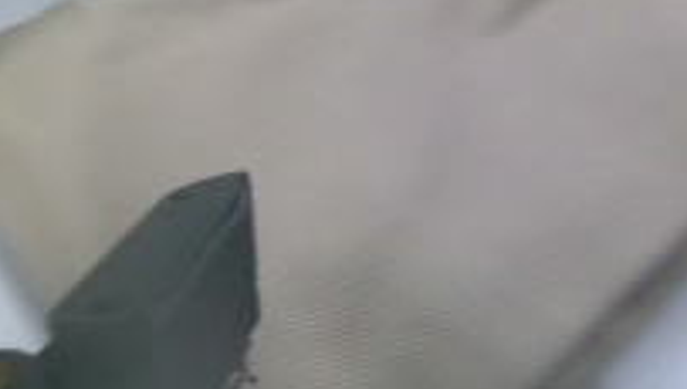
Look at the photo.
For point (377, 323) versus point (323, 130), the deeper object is point (323, 130).
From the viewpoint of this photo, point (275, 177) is 17.0 cm away.
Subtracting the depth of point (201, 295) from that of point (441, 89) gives 10.0 cm.
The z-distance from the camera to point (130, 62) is 20.2 cm.
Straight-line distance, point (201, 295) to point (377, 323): 6.9 cm.
